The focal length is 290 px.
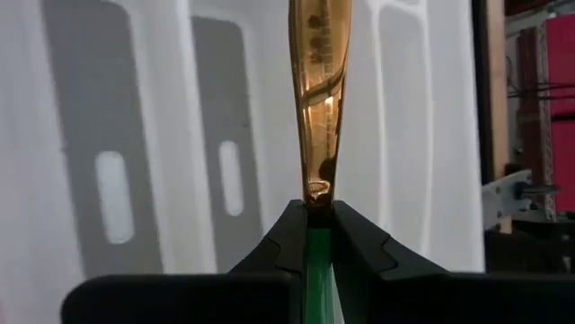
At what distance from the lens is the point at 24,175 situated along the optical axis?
0.374 ft

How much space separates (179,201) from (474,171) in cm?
24.0

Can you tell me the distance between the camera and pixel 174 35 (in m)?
0.144

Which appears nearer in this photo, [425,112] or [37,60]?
[37,60]

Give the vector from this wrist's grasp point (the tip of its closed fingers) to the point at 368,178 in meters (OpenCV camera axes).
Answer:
(0.052, -0.008, 0.119)

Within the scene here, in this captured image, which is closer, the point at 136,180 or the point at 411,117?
the point at 136,180

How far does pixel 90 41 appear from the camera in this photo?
12.4 centimetres

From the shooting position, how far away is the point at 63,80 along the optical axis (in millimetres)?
119

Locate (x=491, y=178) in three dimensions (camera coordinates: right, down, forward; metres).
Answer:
(0.244, 0.017, 0.349)

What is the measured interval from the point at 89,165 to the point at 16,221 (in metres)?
0.033

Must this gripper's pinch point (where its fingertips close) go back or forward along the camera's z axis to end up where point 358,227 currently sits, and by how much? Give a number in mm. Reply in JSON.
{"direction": "back", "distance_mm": 28}

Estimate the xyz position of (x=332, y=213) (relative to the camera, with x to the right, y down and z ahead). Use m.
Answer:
(0.014, 0.015, 0.092)

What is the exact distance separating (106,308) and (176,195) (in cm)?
11.3

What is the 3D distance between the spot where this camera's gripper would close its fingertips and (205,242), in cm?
7.3

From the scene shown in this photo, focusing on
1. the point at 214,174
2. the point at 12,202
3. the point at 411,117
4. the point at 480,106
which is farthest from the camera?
the point at 480,106

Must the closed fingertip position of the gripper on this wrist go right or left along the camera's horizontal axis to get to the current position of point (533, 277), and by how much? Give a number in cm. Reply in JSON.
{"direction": "right", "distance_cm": 2.0}

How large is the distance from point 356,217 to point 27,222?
12.7 centimetres

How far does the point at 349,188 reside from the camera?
0.701 feet

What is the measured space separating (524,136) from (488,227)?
6.156ft

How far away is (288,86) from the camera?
17.7 centimetres

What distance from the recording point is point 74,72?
4.76 inches

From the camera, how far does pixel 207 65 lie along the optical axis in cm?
15.7

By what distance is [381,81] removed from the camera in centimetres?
22.9

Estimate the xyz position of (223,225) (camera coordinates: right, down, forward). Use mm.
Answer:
(-37, 33, 160)

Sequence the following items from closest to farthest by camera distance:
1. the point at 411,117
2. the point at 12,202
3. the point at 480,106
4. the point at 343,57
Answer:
the point at 343,57 < the point at 12,202 < the point at 411,117 < the point at 480,106

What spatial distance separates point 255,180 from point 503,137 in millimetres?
373

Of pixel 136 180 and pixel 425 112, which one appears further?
pixel 425 112
